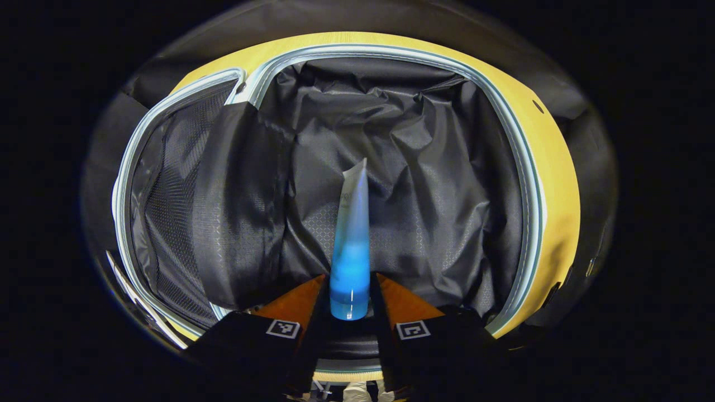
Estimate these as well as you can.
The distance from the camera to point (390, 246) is 14.0 centimeters.
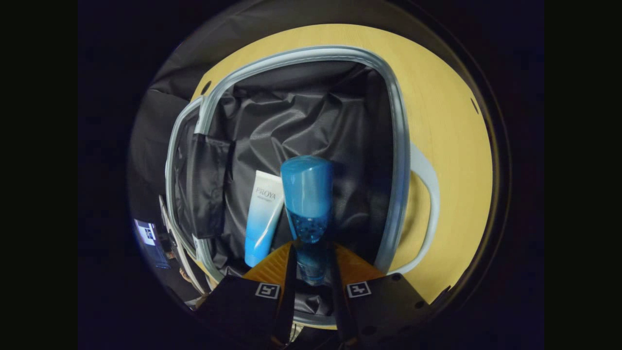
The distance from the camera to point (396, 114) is 9.3 centimeters.
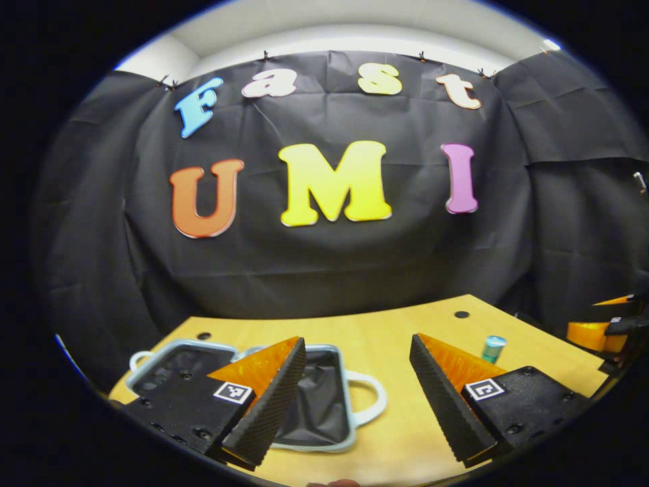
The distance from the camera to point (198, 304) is 69.8 centimeters.
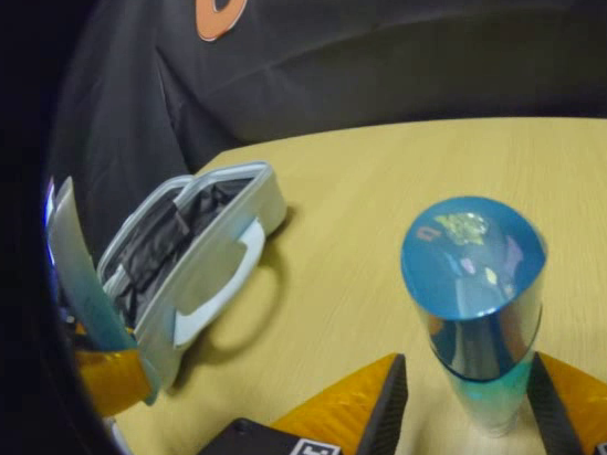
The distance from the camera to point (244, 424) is 9.1 centimeters.
